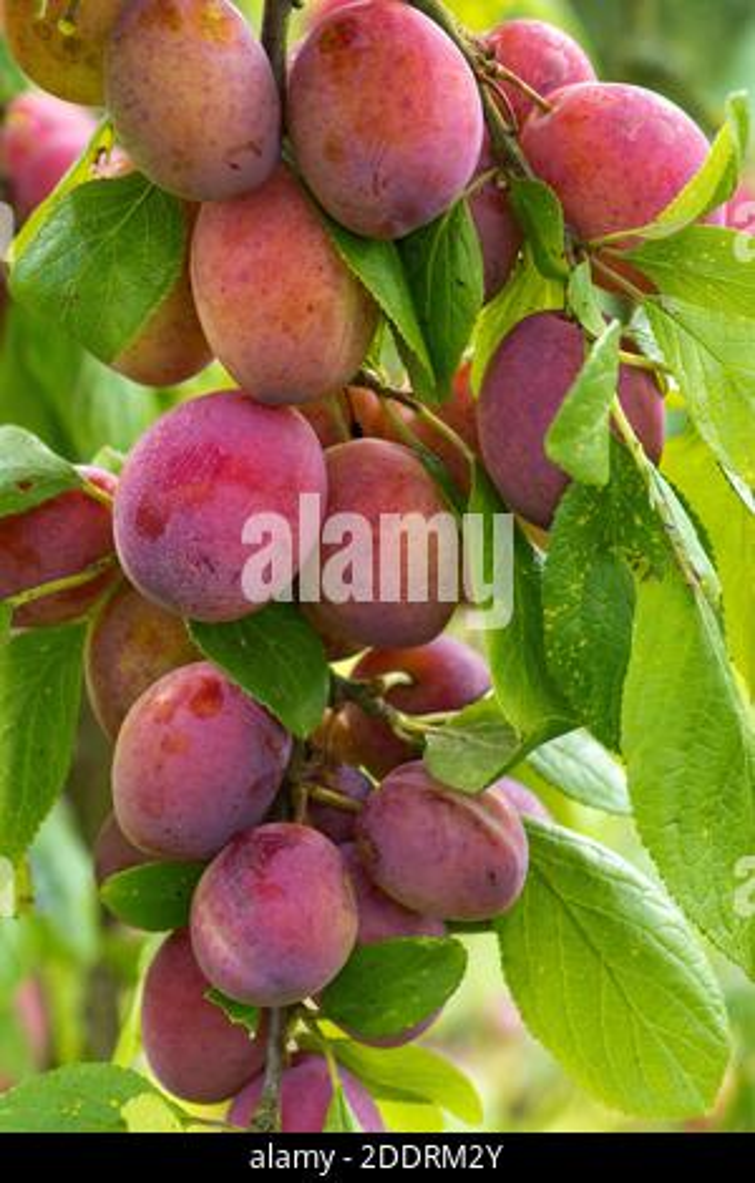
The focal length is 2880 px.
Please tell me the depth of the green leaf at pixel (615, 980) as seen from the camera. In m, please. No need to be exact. Approximately 0.62m
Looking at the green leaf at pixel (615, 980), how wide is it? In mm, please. Approximately 40mm
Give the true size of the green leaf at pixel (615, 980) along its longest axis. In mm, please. Approximately 72mm
